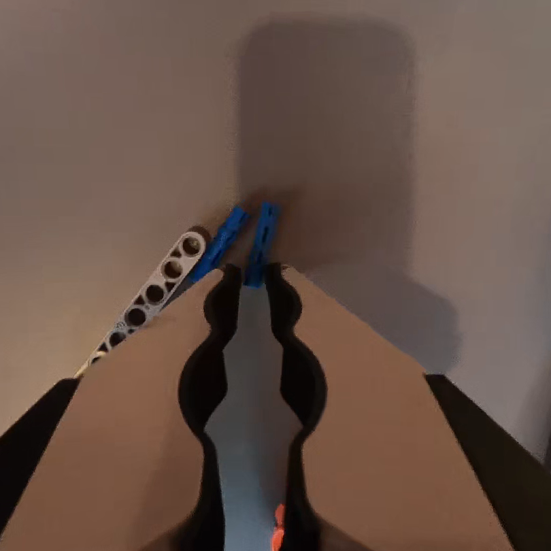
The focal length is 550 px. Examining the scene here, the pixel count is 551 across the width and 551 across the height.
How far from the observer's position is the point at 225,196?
155mm

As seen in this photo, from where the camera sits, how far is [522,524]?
0.226ft

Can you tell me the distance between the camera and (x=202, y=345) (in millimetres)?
102

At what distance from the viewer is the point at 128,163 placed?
15.2 cm

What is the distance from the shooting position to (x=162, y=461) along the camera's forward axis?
77mm
